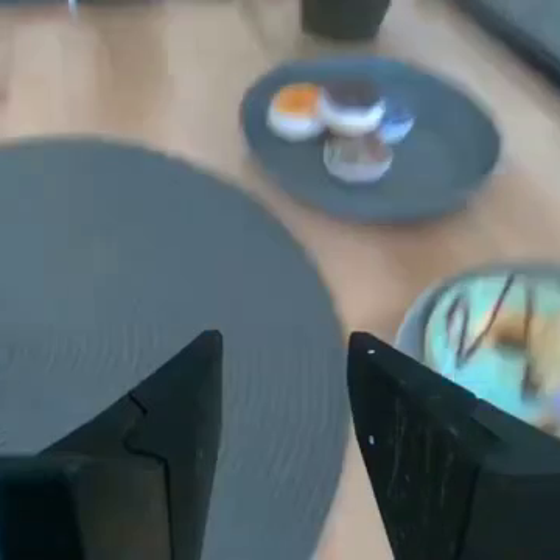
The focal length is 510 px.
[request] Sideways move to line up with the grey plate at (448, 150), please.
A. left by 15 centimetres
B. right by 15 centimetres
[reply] B. right by 15 centimetres
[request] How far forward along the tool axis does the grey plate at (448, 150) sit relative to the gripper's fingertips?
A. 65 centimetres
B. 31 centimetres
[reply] B. 31 centimetres
